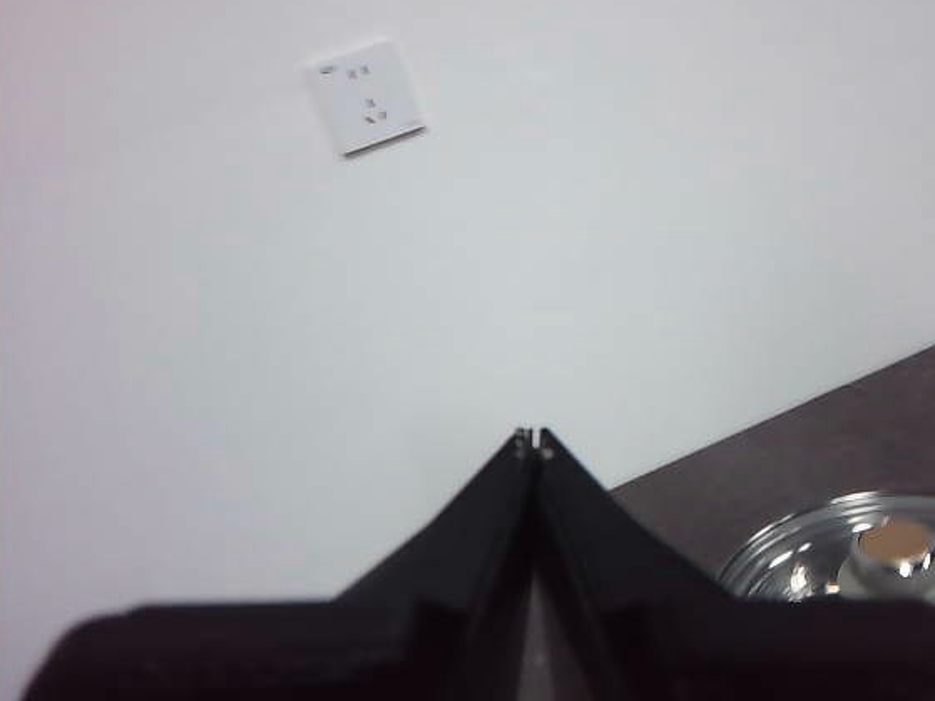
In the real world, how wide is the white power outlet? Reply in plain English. The real-world width of the white power outlet is close to 8.7 cm.
